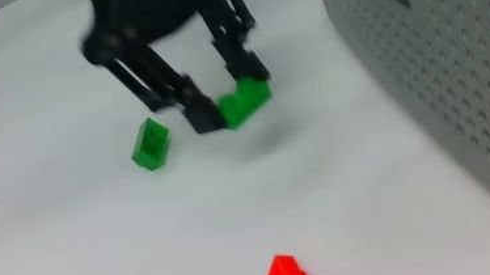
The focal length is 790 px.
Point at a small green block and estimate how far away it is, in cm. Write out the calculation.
Position in the image: (152, 142)
Opposite edges: (136, 140), (166, 149)
Span in the image = √((166 - 136)² + (149 - 140)²) = 31 px
Physical span ≈ 2.0 cm
Depth = focal length · physical span / span in the image = 790 · 2.0 / 31 = 51.0 cm
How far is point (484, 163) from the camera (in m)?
0.352
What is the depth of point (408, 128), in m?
0.425
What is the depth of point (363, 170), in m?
0.415
